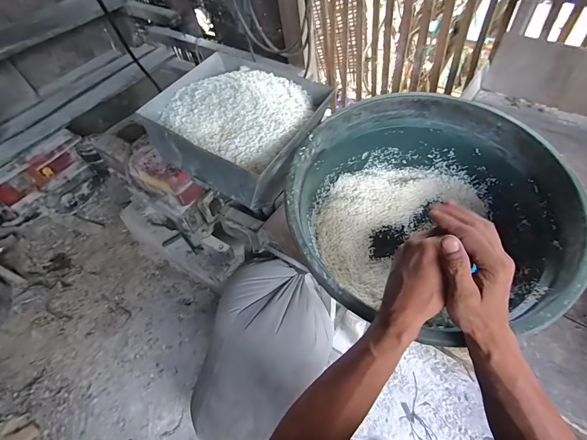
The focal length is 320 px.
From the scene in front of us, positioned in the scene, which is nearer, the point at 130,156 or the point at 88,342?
the point at 130,156

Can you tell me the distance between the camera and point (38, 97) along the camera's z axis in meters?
1.812

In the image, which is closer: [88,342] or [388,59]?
[388,59]

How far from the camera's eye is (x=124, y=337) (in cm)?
151.8

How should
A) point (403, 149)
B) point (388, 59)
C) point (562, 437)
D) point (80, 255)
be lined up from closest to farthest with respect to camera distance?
1. point (562, 437)
2. point (403, 149)
3. point (388, 59)
4. point (80, 255)

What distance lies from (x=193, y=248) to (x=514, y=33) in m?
1.403

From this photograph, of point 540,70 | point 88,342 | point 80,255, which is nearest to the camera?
point 540,70

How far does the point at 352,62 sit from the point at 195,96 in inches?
35.72

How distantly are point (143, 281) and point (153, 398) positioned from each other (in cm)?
56.3

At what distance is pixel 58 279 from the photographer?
172.8 centimetres

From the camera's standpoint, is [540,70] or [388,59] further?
[388,59]

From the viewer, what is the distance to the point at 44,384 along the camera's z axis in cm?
144.4

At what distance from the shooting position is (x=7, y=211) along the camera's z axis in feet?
5.427

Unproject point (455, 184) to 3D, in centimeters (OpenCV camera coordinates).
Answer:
(33.7, -7.4, 65.8)

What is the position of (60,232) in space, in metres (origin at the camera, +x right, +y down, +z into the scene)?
(-1.328, 0.071, 1.909)

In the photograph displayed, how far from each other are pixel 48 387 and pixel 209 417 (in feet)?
2.996

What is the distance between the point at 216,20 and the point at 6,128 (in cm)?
117.2

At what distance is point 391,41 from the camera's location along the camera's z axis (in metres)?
1.120

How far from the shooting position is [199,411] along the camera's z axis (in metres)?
1.049

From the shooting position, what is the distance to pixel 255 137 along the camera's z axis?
0.521 metres

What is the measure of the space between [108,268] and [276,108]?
1597 millimetres

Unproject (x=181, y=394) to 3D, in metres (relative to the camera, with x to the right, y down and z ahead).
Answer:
(-0.468, 0.733, 1.368)

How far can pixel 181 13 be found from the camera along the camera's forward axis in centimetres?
154.4
